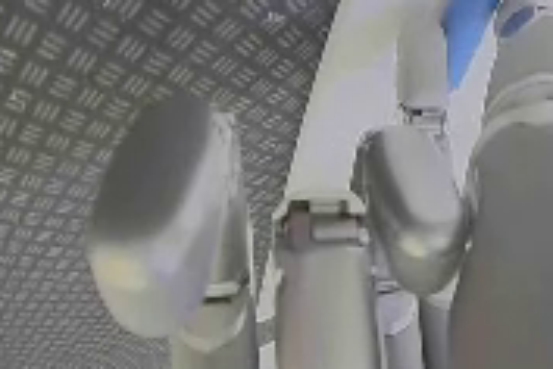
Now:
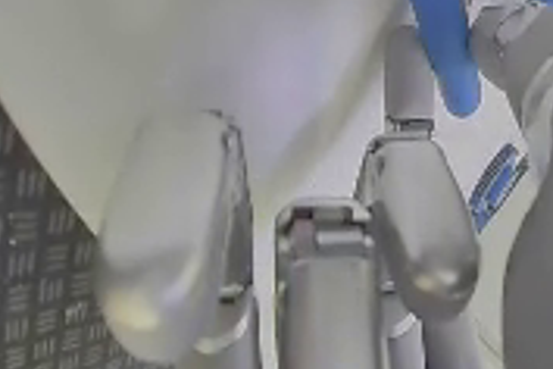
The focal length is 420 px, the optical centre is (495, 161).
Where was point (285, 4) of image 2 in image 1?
out of view
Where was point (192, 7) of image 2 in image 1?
out of view
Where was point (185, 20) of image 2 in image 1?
out of view
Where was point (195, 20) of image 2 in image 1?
out of view
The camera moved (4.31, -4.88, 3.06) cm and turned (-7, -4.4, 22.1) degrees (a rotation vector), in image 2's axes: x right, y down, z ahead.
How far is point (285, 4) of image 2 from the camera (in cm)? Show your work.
Same point in image 1: out of view, so can't triangulate
Depth by eye ≈ 8.3 cm
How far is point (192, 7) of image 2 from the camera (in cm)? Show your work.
Same point in image 1: out of view, so can't triangulate
Depth by eye ≈ 6.4 cm
